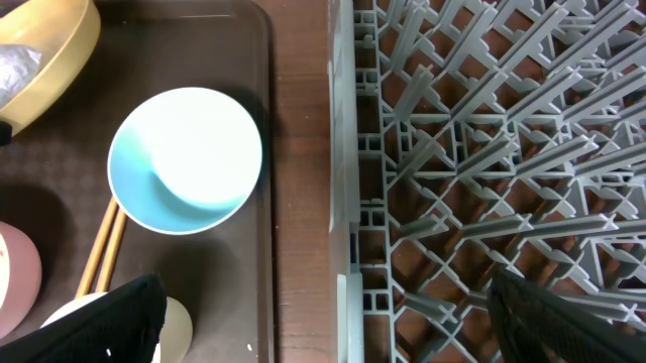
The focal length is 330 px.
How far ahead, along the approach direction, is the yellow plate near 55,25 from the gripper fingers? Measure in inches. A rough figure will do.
Approximately 10 inches.
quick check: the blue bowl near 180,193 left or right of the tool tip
Left.
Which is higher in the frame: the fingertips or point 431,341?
The fingertips.
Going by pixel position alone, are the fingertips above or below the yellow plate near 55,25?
Below.
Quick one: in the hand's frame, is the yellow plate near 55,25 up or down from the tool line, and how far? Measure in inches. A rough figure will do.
3 inches up.
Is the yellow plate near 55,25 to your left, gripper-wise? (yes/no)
Yes.
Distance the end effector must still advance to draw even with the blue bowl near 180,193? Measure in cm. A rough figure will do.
Approximately 18 centimeters.
